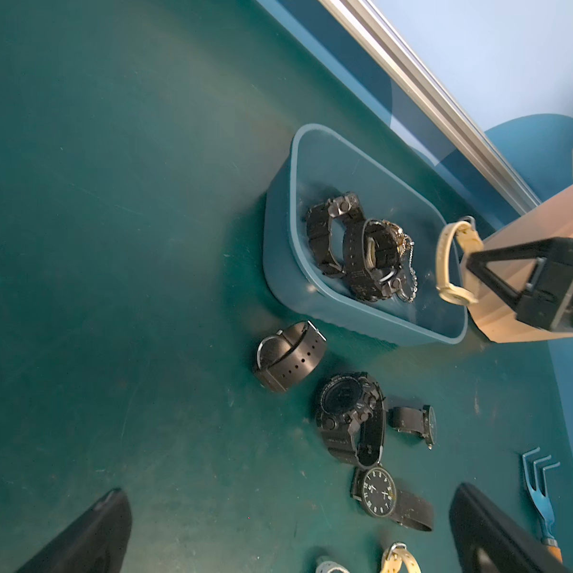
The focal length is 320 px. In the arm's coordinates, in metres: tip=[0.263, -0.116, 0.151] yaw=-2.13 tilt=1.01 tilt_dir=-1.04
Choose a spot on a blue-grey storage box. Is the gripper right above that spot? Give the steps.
Blue-grey storage box: at (326, 170)
Where the gripper would land: (159, 457)
Gap right in the image ≈ 0.117 m
Gap up in the image ≈ 0.243 m
Image right, in the arm's axes = (cos(yaw), sin(yaw)) = (cos(-2.13), sin(-2.13)) = (-0.531, -0.848)
Image up, in the arm's axes = (-sin(yaw), cos(yaw)) = (0.848, -0.531)
Move = gap right × image right + gap up × image up = 0.117 × (-0.531, -0.848) + 0.243 × (0.848, -0.531) = (0.144, -0.228) m
Goal = tip + move = (0.263, -0.116) + (0.144, -0.228) = (0.407, -0.344) m
Distance to move = √(0.144² + (-0.228)²) = 0.270 m
Lined up (within 0.02 m)? 0.270 ≥ 0.02, so no
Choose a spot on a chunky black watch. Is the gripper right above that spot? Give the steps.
Chunky black watch: at (412, 420)
Where the gripper would land: (159, 457)
Gap right in the image ≈ 0.233 m
Gap up in the image ≈ 0.023 m
Image right, in the arm's axes = (cos(yaw), sin(yaw)) = (cos(-2.13), sin(-2.13)) = (-0.531, -0.848)
Image up, in the arm's axes = (-sin(yaw), cos(yaw)) = (0.848, -0.531)
Move = gap right × image right + gap up × image up = 0.233 × (-0.531, -0.848) + 0.023 × (0.848, -0.531) = (-0.104, -0.210) m
Goal = tip + move = (0.263, -0.116) + (-0.104, -0.210) = (0.159, -0.326) m
Distance to move = √((-0.104)² + (-0.210)²) = 0.234 m
Lined up (within 0.02 m)? 0.234 ≥ 0.02, so no
